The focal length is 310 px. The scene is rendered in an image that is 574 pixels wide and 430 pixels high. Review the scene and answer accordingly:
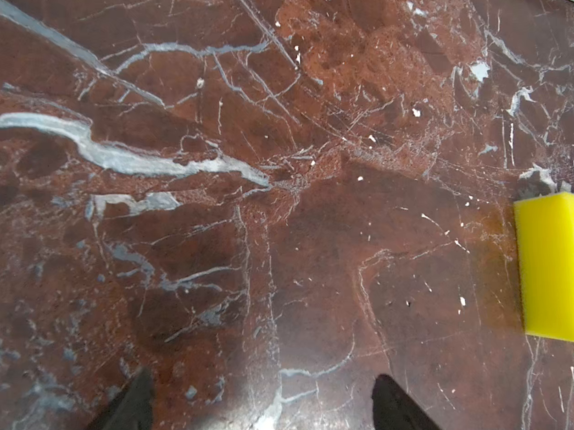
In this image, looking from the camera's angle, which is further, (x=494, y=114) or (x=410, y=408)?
(x=494, y=114)

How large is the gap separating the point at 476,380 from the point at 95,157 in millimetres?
238

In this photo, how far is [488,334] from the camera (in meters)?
0.207

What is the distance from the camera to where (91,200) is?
0.396 ft

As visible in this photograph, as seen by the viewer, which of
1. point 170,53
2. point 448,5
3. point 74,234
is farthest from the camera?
point 448,5

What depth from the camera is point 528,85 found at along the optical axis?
0.267m

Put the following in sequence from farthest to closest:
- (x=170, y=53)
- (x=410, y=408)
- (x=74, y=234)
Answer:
(x=170, y=53)
(x=74, y=234)
(x=410, y=408)

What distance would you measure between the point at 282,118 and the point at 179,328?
11.0 centimetres

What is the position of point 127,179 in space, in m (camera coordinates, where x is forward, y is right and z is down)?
(0.128, -0.069, -0.014)

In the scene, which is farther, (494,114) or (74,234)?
(494,114)

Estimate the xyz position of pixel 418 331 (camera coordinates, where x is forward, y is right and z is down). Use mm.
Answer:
(183, 74, 62)

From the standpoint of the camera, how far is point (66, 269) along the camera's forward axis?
0.373ft

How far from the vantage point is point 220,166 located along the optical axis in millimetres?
146

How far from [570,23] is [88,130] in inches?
16.19

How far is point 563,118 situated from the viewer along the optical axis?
0.925ft

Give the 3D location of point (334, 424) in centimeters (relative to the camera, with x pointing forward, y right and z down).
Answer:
(15.2, 2.2, 9.6)

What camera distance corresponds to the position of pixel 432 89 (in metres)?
0.218

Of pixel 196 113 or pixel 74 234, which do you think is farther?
pixel 196 113

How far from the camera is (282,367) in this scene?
0.478 feet

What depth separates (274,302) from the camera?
0.487 ft

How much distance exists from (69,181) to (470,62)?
26.8cm

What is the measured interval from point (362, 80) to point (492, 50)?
0.439ft

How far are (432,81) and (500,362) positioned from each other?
0.177 metres
